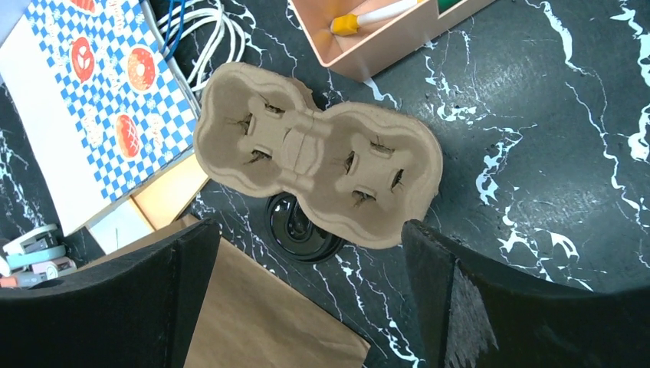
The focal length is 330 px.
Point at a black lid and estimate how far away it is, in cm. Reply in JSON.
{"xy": [305, 243], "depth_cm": 32.3}
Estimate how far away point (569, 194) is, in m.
0.264
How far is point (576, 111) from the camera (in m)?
0.255
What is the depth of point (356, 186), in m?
0.299
